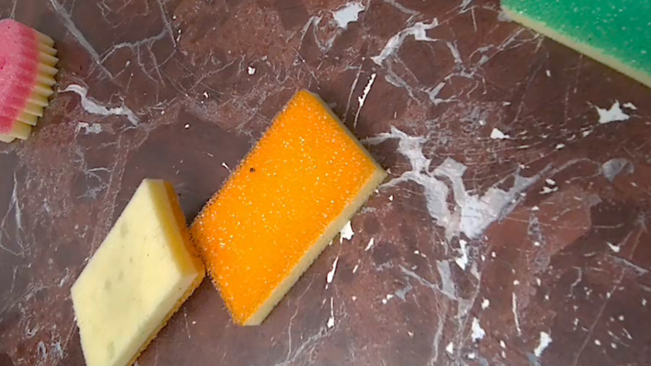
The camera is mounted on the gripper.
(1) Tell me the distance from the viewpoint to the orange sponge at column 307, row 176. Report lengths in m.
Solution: About 0.290 m
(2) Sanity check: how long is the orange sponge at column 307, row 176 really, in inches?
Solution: About 4.5 in
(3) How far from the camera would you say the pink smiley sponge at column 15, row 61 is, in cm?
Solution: About 47.0 cm
